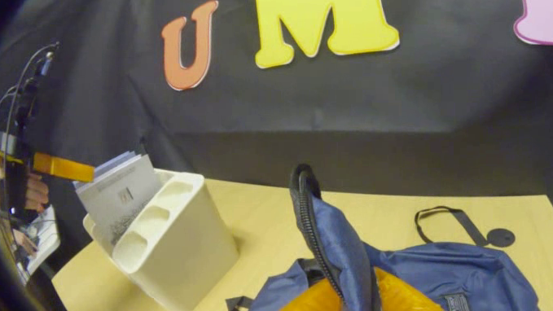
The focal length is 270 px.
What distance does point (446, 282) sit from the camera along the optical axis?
25.3 centimetres

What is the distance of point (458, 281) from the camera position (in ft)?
0.80

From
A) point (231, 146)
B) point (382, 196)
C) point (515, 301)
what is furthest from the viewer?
point (231, 146)

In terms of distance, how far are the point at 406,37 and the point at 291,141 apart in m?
0.38

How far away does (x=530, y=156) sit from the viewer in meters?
0.36

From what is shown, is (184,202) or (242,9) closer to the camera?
(184,202)

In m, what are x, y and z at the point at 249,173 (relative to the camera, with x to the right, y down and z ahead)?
(-0.082, 0.057, 0.807)

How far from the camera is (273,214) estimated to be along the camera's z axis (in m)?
0.64

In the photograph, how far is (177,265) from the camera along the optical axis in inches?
14.55

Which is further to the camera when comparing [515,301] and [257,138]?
[257,138]

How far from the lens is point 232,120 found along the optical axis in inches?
29.81

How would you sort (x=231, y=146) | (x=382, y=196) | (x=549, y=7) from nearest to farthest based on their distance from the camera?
1. (x=549, y=7)
2. (x=382, y=196)
3. (x=231, y=146)

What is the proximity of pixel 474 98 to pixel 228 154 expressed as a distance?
676 millimetres

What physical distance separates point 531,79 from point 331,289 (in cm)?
52.9

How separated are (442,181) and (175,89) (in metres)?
0.85

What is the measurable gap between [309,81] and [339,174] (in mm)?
261

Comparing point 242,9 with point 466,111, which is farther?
point 242,9

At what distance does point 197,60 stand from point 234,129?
0.885 feet

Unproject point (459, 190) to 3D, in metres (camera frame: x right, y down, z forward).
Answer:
(0.395, 0.085, 0.481)

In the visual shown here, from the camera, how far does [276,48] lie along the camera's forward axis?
0.59 meters

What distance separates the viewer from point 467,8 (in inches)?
12.92

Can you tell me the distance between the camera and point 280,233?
0.56 meters

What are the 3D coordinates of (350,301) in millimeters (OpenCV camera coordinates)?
(26, 66, 90)
